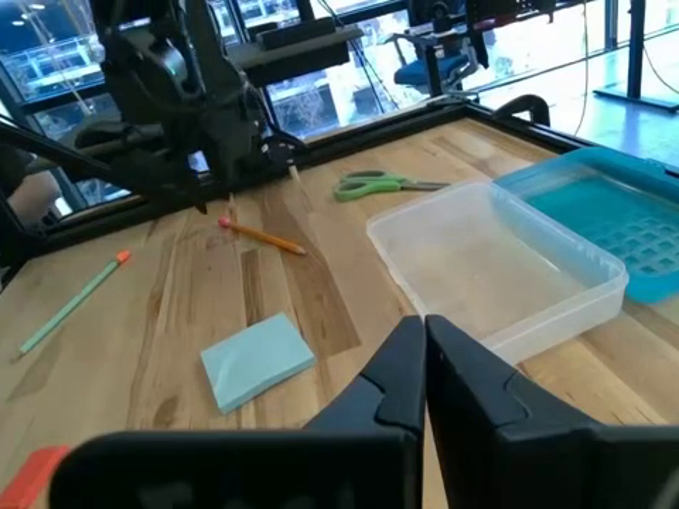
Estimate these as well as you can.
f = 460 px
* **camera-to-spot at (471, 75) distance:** 338 cm
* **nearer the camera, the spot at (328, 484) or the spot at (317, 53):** the spot at (328, 484)
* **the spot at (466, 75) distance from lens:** 324 cm
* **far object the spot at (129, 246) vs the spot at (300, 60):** the spot at (300, 60)
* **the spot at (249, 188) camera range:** 74 cm
